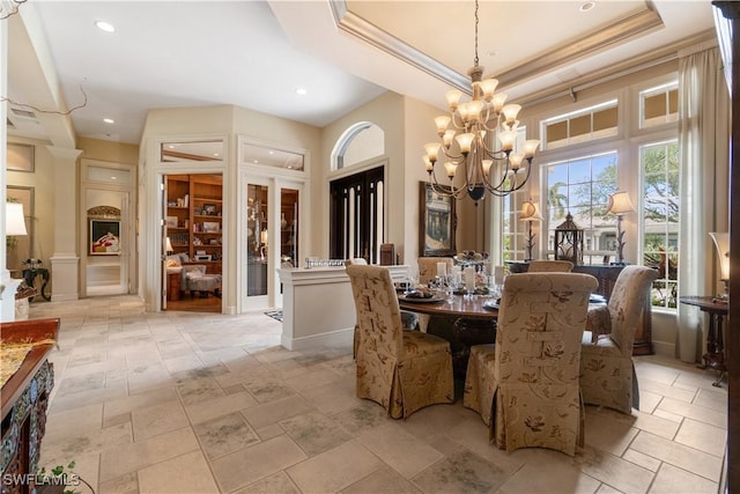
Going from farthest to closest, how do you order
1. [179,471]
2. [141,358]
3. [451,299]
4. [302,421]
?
1. [141,358]
2. [451,299]
3. [302,421]
4. [179,471]

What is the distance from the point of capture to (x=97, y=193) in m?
7.39

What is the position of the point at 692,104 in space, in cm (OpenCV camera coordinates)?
(317, -140, 329)

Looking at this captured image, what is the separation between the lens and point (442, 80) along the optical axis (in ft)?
13.7

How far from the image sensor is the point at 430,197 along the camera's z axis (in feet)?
15.6

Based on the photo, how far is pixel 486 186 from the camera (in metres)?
3.07

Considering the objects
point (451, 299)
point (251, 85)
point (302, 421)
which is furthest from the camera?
point (251, 85)

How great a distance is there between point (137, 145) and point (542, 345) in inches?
358

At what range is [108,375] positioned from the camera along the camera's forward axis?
2912 millimetres

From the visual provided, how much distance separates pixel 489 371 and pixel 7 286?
10.3ft

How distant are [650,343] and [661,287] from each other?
0.64 metres

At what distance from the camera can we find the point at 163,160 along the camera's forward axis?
555 cm

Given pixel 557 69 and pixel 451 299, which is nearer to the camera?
pixel 451 299

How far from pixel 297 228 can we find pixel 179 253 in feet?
12.1

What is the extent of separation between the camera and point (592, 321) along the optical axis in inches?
95.3

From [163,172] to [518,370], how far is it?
5.88m

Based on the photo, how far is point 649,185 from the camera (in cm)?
373

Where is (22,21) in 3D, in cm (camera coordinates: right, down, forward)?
(-297, -193, 285)

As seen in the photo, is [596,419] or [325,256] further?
[325,256]

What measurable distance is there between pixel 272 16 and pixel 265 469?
379 cm

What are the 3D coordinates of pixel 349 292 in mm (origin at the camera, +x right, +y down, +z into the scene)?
(-247, 550, 4070)

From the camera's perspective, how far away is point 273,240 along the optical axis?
602cm

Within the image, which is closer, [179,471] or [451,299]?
[179,471]
